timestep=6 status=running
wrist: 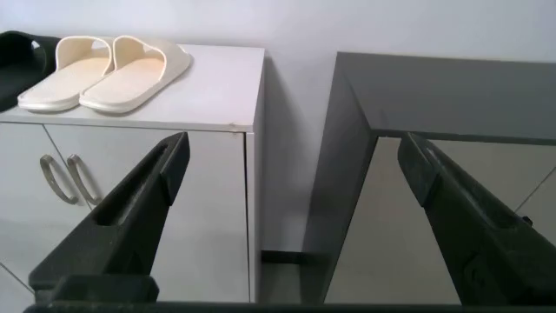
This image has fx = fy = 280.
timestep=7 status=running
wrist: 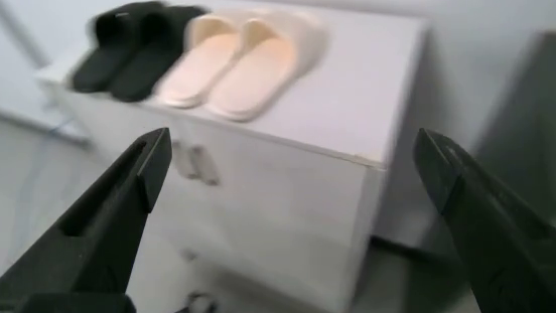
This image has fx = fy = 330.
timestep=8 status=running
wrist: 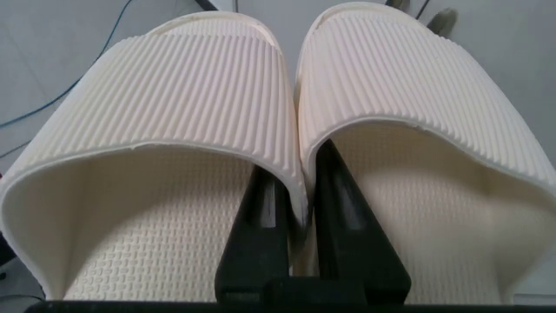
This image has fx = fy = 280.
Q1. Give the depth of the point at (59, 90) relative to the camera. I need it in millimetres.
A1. 1017 millimeters

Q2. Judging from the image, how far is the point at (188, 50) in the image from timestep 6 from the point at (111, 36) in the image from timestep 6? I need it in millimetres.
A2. 135 millimeters

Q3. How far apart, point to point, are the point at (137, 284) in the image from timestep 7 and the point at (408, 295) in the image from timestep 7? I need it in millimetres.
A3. 812 millimeters

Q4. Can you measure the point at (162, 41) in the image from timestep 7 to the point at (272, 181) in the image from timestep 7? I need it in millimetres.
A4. 288 millimeters

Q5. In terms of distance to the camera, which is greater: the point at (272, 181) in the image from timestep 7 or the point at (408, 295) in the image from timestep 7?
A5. the point at (408, 295) in the image from timestep 7

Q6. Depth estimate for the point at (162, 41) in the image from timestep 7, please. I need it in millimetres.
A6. 524 millimeters

